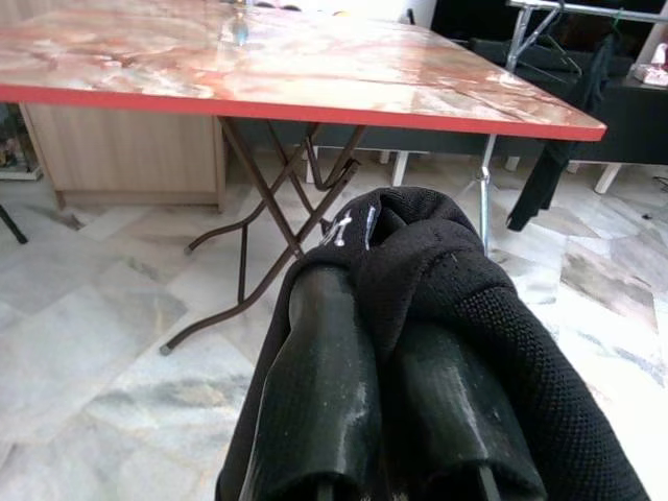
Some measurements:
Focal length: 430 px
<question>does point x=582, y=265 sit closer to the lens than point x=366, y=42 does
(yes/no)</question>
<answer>No</answer>
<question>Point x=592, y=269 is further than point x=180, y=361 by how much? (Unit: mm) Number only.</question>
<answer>552</answer>
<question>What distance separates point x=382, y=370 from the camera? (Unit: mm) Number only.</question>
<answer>64</answer>
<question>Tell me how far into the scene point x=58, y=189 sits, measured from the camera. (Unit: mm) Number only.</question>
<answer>1402</answer>
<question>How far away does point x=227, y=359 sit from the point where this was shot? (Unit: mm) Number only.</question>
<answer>1052</answer>
